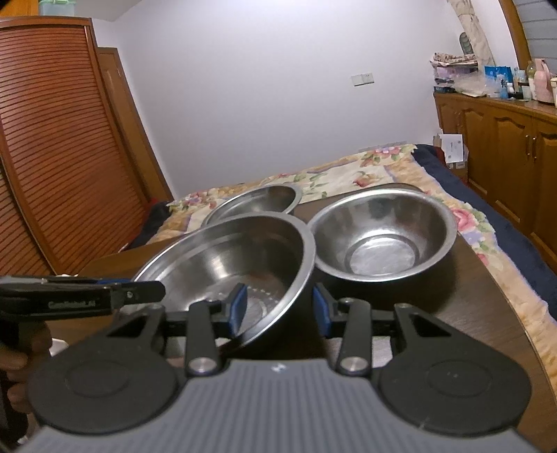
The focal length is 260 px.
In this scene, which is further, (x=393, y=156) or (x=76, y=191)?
(x=393, y=156)

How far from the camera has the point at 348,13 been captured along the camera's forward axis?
53.07 inches

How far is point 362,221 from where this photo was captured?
0.790 ft

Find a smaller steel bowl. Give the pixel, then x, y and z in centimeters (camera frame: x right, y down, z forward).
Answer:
(379, 237), at (9.4, 0.8, 23.2)

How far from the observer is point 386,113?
1701mm

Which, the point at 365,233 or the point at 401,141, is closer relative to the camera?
the point at 365,233

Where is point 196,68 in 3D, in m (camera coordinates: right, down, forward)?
(-0.663, -1.268, 1.681)

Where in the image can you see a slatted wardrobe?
(52, 157)

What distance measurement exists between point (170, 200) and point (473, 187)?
2457mm

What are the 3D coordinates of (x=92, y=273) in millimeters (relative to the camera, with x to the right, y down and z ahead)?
(-372, 87, 407)

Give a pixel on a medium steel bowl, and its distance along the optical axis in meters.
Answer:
[258, 202], 0.343 meters

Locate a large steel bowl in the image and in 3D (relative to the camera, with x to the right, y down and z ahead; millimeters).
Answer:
(226, 258), at (-48, 26, 225)

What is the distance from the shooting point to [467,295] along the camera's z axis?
0.145 m

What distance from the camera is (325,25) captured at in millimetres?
1425

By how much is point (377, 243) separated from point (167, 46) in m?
2.285

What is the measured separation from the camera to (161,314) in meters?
0.079

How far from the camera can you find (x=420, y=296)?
0.539ft

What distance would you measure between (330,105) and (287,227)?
1846 mm

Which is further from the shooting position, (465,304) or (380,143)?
(380,143)

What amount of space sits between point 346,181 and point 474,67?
138.2 cm

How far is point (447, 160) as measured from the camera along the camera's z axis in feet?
4.780
